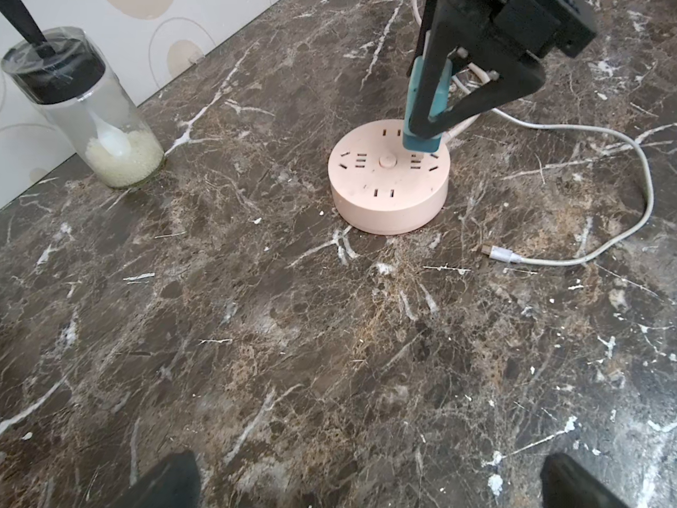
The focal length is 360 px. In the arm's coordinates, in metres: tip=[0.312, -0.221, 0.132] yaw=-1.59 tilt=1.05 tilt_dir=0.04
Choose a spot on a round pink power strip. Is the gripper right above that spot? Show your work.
Round pink power strip: pixel (387, 181)
Going straight down, the gripper lands at: (391, 494)
Gap right in the image ≈ 0.006 m
Gap up in the image ≈ 0.197 m
Image right, in the arm's axes = (cos(yaw), sin(yaw)) = (cos(-1.59), sin(-1.59)) = (-0.019, -1.000)
Image up, in the arm's axes = (-sin(yaw), cos(yaw)) = (1.000, -0.019)
Move = gap right · image right + gap up · image up = 0.006 · (-0.019, -1.000) + 0.197 · (1.000, -0.019) = (0.197, -0.010) m
Target = tip + move = (0.312, -0.221) + (0.197, -0.010) = (0.509, -0.231) m
Distance to move = √(0.197² + (-0.010)²) = 0.197 m
Lined up (within 0.02 m)? 0.197 ≥ 0.02, so no
